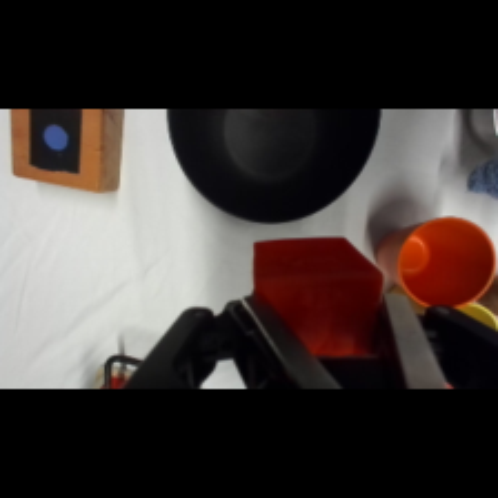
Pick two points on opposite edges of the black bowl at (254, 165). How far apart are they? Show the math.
True span ~ 15.9 cm
Edge pixels: (181, 165), (363, 165)
Apparent span = 363 - 181 = 182 px
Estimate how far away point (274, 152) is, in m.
0.29
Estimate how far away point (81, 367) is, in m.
0.37
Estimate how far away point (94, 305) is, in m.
0.34
